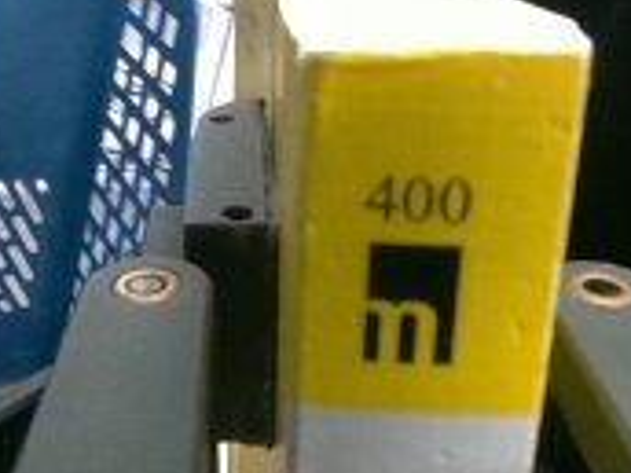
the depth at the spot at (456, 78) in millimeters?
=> 56
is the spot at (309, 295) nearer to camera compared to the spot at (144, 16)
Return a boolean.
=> True
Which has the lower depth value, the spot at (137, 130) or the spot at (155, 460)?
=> spot at (155, 460)
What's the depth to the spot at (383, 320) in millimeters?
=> 63
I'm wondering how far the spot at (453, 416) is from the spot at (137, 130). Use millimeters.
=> 313
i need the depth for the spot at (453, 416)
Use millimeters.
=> 66
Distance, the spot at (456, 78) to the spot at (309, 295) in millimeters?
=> 20
